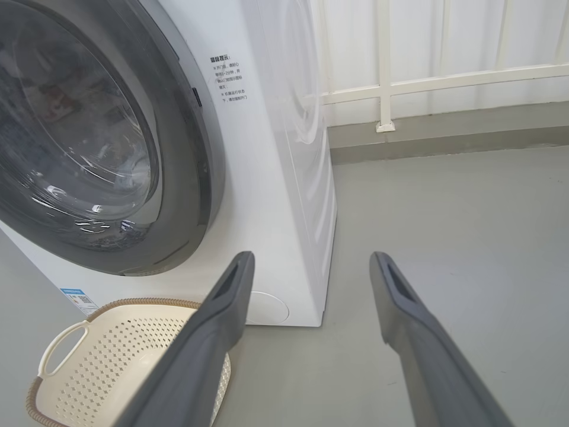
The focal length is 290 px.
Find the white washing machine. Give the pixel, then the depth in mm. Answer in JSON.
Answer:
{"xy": [285, 196], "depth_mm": 376}

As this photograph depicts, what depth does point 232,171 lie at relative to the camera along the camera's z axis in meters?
0.372

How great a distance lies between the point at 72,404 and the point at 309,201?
524 millimetres

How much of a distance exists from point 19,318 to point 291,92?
926 mm

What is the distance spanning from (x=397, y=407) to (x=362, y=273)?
10.88 inches

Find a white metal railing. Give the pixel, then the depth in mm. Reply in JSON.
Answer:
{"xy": [458, 80], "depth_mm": 984}

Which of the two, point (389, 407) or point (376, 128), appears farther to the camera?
point (376, 128)

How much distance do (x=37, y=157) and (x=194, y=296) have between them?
1.113 ft

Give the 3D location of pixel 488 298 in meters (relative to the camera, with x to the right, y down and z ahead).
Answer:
(0.387, 0.162, 0.521)

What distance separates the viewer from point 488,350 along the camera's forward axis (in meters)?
0.446

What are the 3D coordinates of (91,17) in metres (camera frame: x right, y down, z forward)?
(-0.178, -0.181, 0.270)

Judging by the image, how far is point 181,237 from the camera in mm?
394

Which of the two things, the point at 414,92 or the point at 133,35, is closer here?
the point at 133,35

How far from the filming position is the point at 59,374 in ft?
1.593

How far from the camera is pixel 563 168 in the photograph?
79.0cm

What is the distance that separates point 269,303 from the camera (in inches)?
20.23

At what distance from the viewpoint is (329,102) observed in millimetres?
1107

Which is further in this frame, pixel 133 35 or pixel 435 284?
pixel 435 284

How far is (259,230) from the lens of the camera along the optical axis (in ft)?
1.378
